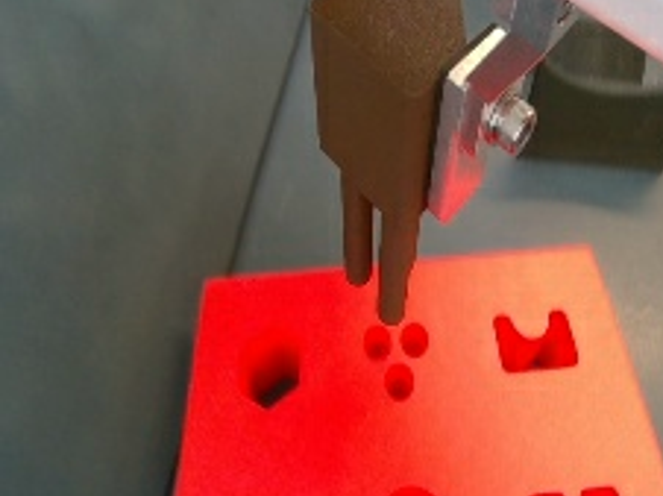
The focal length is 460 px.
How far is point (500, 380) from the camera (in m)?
0.24
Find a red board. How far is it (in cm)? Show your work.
Pixel: (506, 418)
Opposite edges: (186, 425), (649, 425)
Apparent span = 649 - 186 = 463 px
Physical span: about 22.9 cm
Distance from the camera = focal length * physical span / apparent span = 460 * 22.9 / 463 = 22.8 cm
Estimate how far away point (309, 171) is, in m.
0.38
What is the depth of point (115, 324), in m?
0.26
